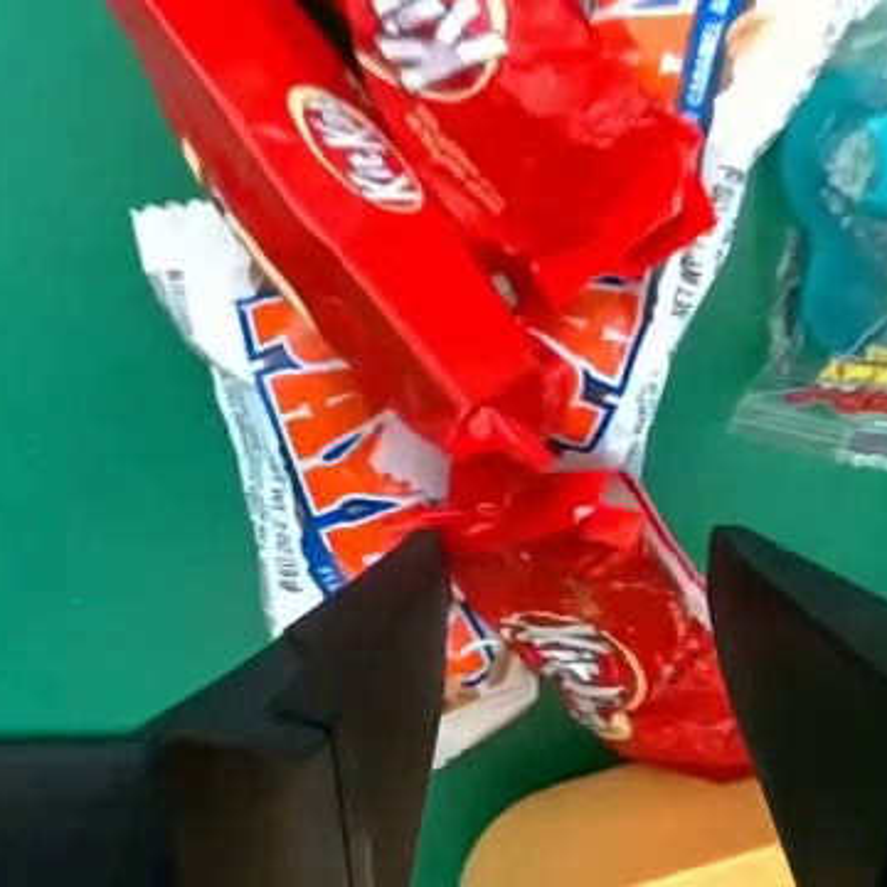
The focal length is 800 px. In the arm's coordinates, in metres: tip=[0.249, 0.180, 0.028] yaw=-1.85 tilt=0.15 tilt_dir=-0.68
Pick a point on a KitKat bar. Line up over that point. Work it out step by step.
KitKat bar: pixel (356, 242)
Going straight down, the gripper lands at: (574, 568)
Error right in the picture ≈ -0.027 m
Error up in the picture ≈ 0.044 m
Picture right, in the arm's axes = (cos(yaw), sin(yaw)) = (cos(-1.85), sin(-1.85)) = (-0.276, -0.961)
Picture up, in the arm's axes = (-sin(yaw), cos(yaw)) = (0.961, -0.276)
Move = error right * picture right + error up * picture up = -0.027 * (-0.276, -0.961) + 0.044 * (0.961, -0.276) = (0.050, 0.014) m
New position = tip + move = (0.249, 0.180) + (0.050, 0.014) = (0.299, 0.194) m
Length of the move = sqrt(0.050^2 + 0.014^2) = 0.052 m
Lined up before moving (within 0.02 m)? 0.052 >= 0.02, so no
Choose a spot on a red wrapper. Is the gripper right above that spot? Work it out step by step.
Red wrapper: pixel (553, 151)
Going straight down, the gripper lands at: (574, 568)
Error right in the picture ≈ -0.004 m
Error up in the picture ≈ 0.055 m
Picture right, in the arm's axes = (cos(yaw), sin(yaw)) = (cos(-1.85), sin(-1.85)) = (-0.276, -0.961)
Picture up, in the arm's axes = (-sin(yaw), cos(yaw)) = (0.961, -0.276)
Move = error right * picture right + error up * picture up = -0.004 * (-0.276, -0.961) + 0.055 * (0.961, -0.276) = (0.054, -0.011) m
New position = tip + move = (0.249, 0.180) + (0.054, -0.011) = (0.303, 0.169) m
Length of the move = sqrt(0.054^2 + (-0.011)^2) = 0.055 m
Lined up (within 0.02 m)? 0.055 >= 0.02, so no
